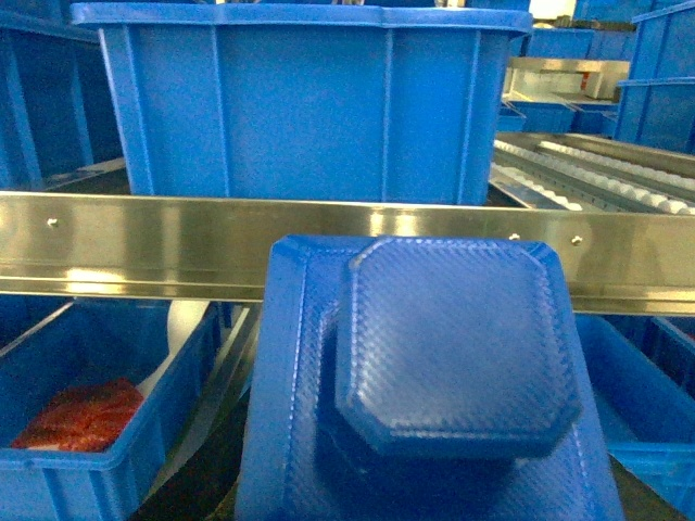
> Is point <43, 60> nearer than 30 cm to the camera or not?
no
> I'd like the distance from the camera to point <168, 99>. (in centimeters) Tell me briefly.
Measured from the camera, point <168, 99> is 34.3 cm away.
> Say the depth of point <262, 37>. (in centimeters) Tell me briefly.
From the viewpoint of this photo, point <262, 37> is 32.2 cm away.
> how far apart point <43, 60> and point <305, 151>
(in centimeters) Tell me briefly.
The direct distance between point <43, 60> and point <305, 151> works out to 28.4 cm.
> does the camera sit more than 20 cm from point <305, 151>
yes
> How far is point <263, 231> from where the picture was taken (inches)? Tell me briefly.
The distance from the camera to point <263, 231> is 13.6 in.
